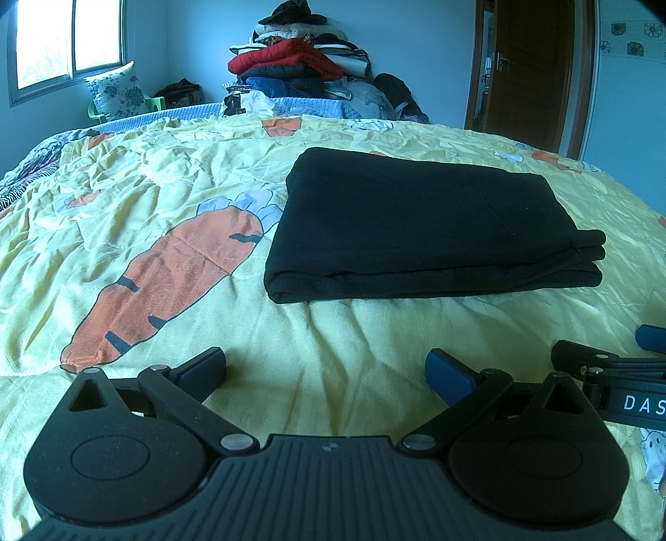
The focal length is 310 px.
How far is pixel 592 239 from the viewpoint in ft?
0.644

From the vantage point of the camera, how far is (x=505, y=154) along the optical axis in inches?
19.30

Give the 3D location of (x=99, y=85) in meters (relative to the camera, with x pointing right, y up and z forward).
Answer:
(-1.564, 1.316, 1.358)

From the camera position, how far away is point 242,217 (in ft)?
0.857

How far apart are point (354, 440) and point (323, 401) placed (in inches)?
2.85

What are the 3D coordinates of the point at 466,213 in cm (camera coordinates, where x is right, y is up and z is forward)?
(10.9, 5.3, 22.8)

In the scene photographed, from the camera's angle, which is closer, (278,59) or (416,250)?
(416,250)

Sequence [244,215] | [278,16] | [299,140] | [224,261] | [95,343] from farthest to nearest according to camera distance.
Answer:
[278,16] → [299,140] → [244,215] → [224,261] → [95,343]

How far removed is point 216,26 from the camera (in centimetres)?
188.1

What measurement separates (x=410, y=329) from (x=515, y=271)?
0.086m

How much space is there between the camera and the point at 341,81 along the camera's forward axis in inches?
69.88

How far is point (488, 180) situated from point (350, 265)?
20.4 centimetres

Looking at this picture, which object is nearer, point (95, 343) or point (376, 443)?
point (376, 443)

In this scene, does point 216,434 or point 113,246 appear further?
point 113,246

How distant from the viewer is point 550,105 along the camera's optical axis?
1681 mm

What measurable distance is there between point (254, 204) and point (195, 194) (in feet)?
0.251

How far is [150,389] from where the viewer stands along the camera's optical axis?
0.249 feet

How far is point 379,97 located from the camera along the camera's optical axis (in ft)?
5.884

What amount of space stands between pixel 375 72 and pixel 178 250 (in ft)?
7.979

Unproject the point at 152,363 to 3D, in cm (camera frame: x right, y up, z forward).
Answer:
(-9.4, -4.4, 14.2)

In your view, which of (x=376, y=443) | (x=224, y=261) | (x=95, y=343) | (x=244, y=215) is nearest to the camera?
(x=376, y=443)

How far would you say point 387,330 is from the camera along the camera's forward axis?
0.165m

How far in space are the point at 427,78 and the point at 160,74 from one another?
7.544ft
